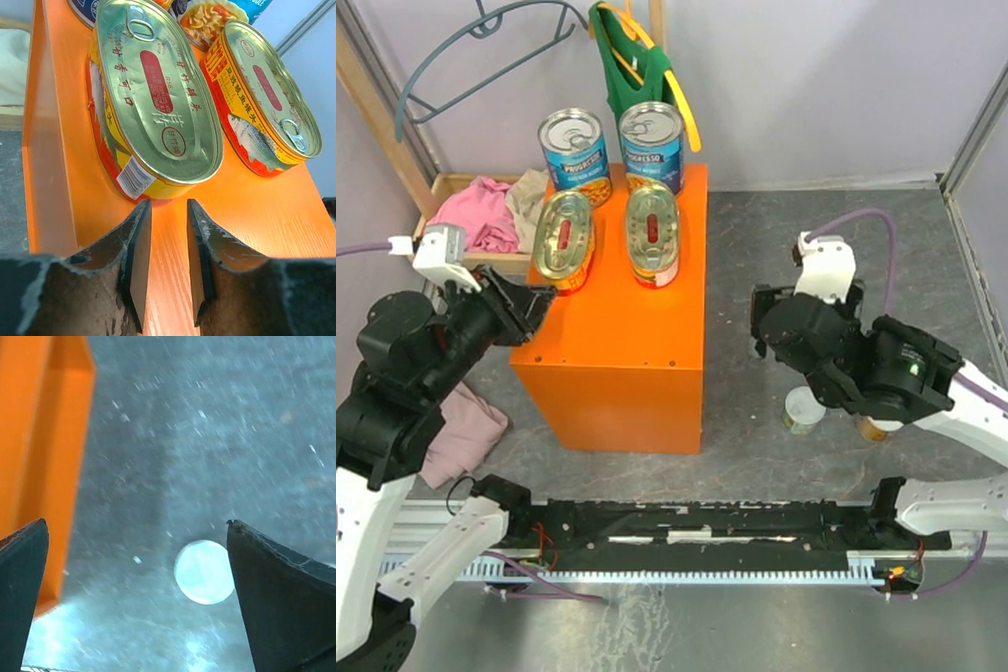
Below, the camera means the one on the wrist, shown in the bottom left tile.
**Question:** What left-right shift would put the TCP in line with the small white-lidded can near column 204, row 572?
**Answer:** 7.3 cm to the right to line up with the small white-lidded can near column 204, row 572.

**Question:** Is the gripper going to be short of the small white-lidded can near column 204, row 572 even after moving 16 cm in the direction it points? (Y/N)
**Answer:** N

